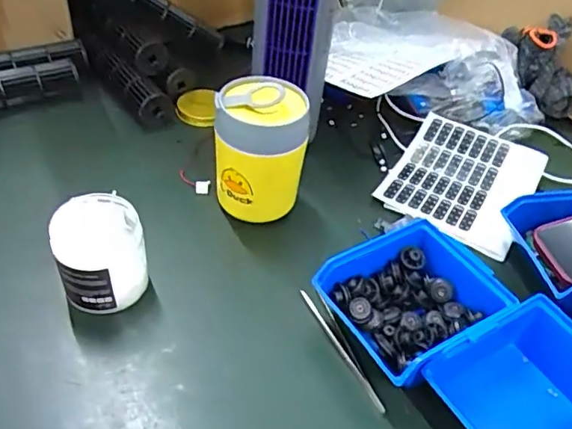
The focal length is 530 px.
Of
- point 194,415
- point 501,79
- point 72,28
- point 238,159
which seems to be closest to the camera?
point 194,415

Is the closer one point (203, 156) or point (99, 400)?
point (99, 400)

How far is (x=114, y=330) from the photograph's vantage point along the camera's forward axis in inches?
18.52

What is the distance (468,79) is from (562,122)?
0.193 m

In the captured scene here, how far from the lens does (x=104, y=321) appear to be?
18.65 inches

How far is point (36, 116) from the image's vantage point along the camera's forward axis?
680mm

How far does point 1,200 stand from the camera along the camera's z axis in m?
0.660

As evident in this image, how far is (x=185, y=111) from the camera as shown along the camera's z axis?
0.723m

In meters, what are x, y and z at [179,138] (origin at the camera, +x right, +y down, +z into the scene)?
(-0.137, -0.098, 0.683)

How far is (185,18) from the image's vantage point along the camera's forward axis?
782 millimetres

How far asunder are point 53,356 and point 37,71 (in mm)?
402

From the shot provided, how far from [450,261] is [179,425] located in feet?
0.962

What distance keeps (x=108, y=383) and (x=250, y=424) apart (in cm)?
12.0

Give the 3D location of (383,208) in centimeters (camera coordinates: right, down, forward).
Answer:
(11.4, -0.7, 62.0)

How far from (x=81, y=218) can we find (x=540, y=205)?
452 mm

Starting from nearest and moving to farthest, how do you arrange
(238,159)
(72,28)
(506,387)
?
(506,387) → (238,159) → (72,28)

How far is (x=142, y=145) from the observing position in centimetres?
67.5

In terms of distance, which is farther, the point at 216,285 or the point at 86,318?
the point at 216,285

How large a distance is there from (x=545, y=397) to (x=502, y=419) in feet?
0.157

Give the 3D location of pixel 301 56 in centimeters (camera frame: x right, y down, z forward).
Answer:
(1.8, -18.1, 60.6)

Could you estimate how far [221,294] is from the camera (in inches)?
20.37

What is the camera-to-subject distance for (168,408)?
1.377 feet

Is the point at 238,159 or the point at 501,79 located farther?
the point at 501,79
